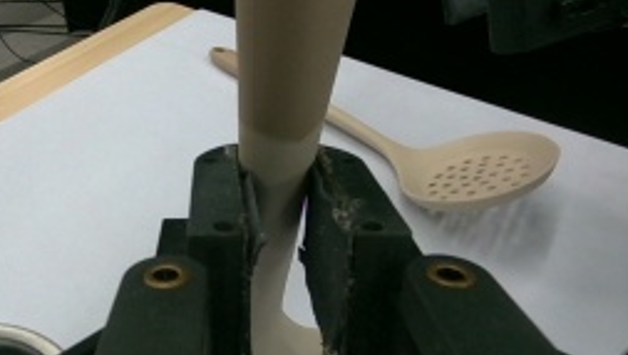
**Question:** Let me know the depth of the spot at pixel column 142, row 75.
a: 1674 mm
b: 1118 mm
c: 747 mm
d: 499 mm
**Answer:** d

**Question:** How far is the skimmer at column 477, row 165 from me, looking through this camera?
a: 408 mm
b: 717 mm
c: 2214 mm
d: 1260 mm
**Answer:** a

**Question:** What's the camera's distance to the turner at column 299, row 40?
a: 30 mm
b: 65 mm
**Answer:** b

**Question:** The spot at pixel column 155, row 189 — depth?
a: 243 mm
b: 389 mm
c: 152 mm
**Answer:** b

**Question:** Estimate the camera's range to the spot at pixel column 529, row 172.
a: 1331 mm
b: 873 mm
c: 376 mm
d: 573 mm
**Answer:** c

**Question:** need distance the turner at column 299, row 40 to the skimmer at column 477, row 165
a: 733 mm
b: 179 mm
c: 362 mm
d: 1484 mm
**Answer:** c

